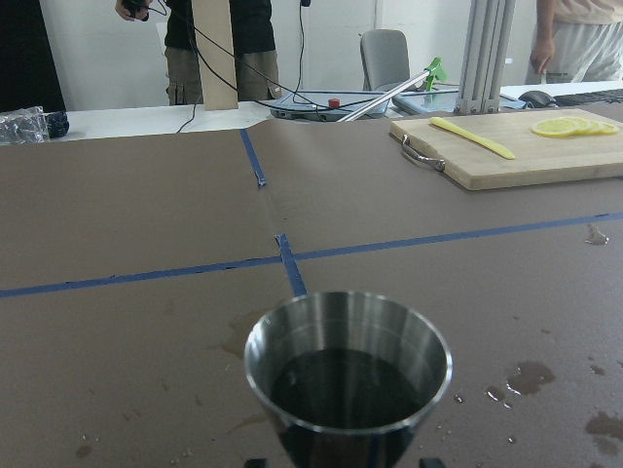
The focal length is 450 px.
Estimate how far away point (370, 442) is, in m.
0.14
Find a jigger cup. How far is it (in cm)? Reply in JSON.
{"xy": [347, 368], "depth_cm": 18.9}
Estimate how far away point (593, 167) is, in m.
0.50
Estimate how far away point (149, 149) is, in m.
0.62
